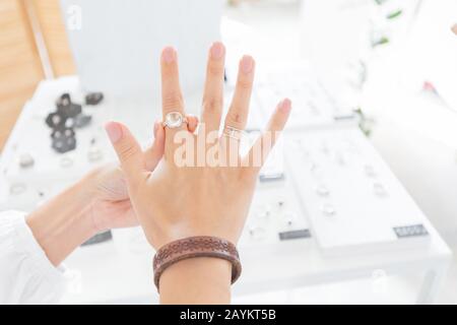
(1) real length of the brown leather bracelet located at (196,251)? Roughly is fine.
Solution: Looks like 6 centimetres.
